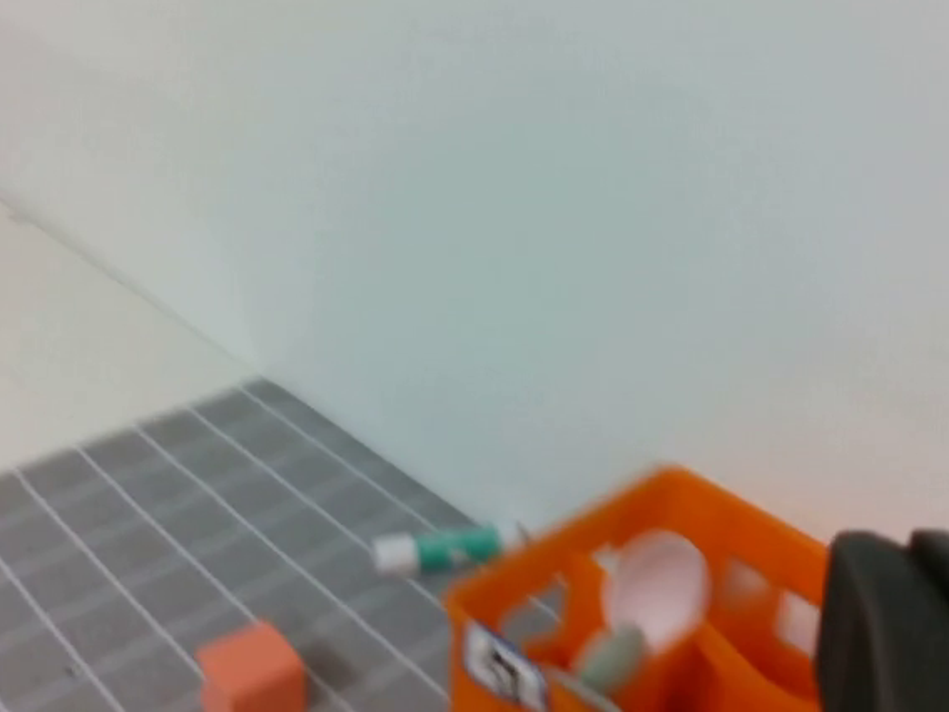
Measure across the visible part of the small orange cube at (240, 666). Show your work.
Actual size ≈ 4.7 cm
Edges: (201, 666), (303, 666)
Size in pixels = 303 − 201 = 102 px
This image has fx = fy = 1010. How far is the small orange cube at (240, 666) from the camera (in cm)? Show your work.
Distance = focal length × actual size / size in pixels = 1010 × 4.7 / 102 = 46.5 cm
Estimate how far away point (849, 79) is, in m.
0.383
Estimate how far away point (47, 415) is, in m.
0.730
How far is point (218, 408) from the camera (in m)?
0.739
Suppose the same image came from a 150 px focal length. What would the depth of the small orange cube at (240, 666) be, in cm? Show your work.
Distance = focal length × actual size / size in pixels = 150 × 4.7 / 102 = 6.9 cm
